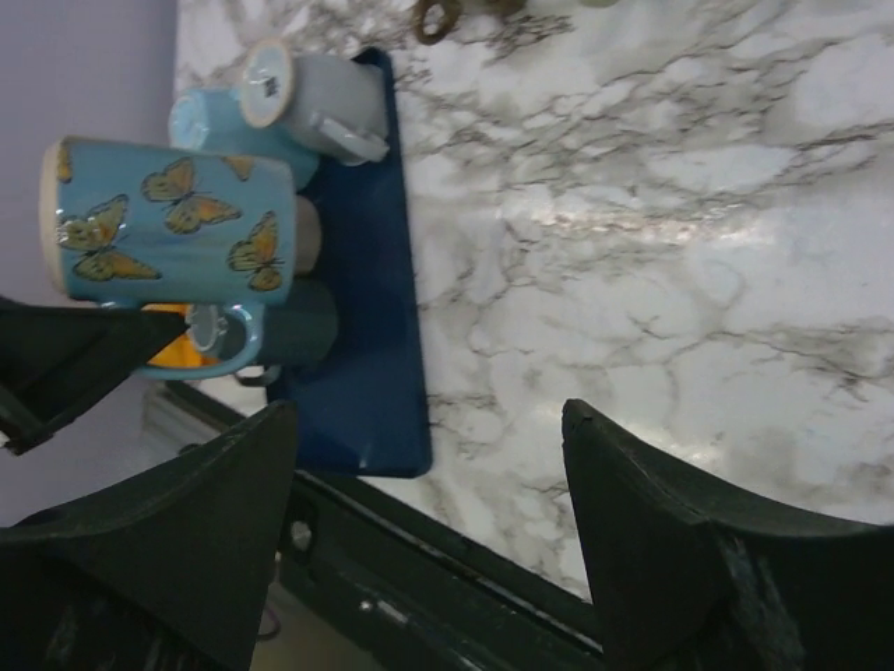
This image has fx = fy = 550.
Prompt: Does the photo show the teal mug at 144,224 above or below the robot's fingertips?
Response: above

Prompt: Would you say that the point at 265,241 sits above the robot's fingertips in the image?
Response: yes

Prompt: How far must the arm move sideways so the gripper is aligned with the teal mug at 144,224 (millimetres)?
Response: left 145mm

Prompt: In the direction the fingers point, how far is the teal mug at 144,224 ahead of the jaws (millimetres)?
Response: 137mm

